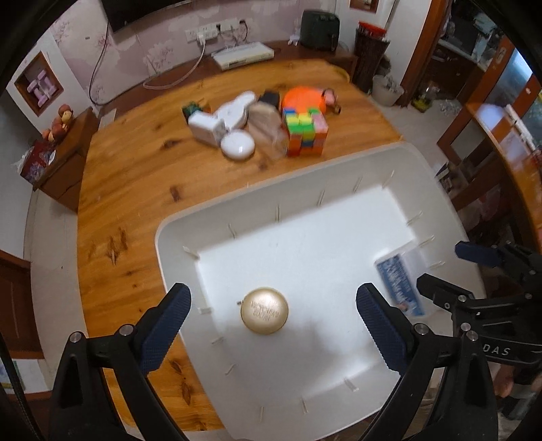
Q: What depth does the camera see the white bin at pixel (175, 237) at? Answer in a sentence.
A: The camera sees the white bin at pixel (175, 237) at a depth of 7.3 in.
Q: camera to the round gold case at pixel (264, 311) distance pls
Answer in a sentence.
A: The round gold case at pixel (264, 311) is at a depth of 8.1 in.
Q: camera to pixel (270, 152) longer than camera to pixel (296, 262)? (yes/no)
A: Yes
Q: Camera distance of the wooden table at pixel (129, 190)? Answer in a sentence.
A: Relative to the camera, the wooden table at pixel (129, 190) sits at a depth of 11.0 in.
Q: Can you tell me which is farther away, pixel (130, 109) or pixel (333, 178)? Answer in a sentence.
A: Ranking pixel (130, 109) and pixel (333, 178) by depth, the farther comes out as pixel (130, 109).
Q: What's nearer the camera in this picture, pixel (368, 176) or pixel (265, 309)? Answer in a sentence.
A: For pixel (368, 176) versus pixel (265, 309), closer to the camera is pixel (265, 309).
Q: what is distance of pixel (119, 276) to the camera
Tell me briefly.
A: Pixel (119, 276) is at a depth of 9.1 in.
